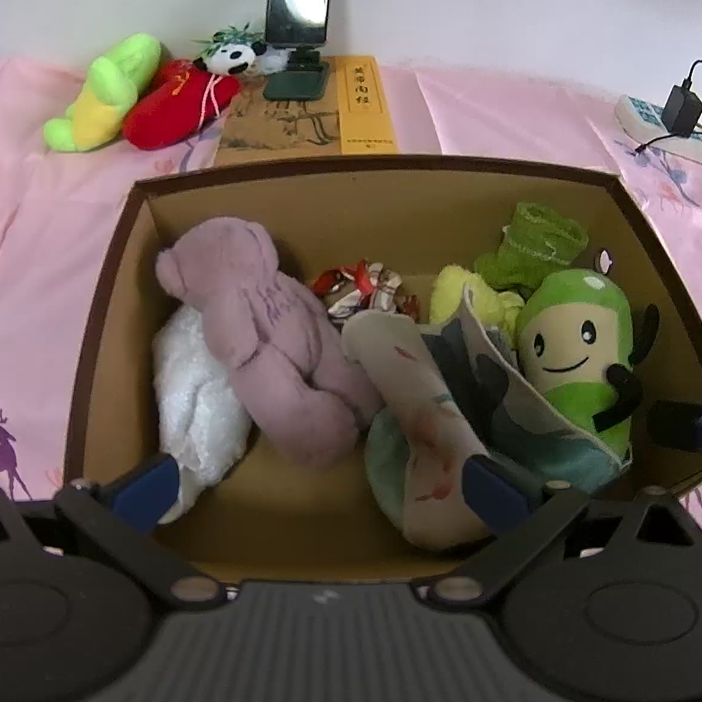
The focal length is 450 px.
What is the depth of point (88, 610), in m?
0.05
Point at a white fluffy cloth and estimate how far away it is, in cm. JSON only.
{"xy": [194, 401], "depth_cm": 24.2}
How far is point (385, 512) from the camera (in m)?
0.23
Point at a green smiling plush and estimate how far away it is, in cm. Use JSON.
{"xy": [580, 345], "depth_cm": 23.0}
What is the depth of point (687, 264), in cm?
35.9
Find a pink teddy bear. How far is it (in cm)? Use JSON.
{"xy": [272, 341], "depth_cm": 24.1}
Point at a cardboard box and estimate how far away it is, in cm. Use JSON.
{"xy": [104, 334], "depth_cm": 20.3}
